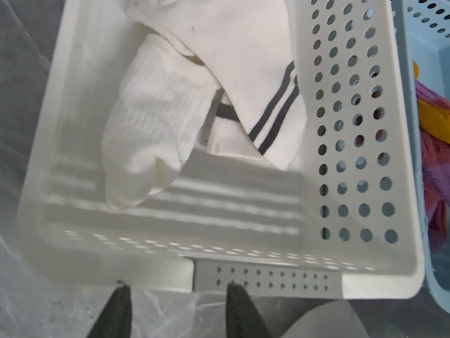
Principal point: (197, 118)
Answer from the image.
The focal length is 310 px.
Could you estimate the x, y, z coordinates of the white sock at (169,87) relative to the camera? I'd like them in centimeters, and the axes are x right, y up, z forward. (-0.9, 2.0, 19.6)
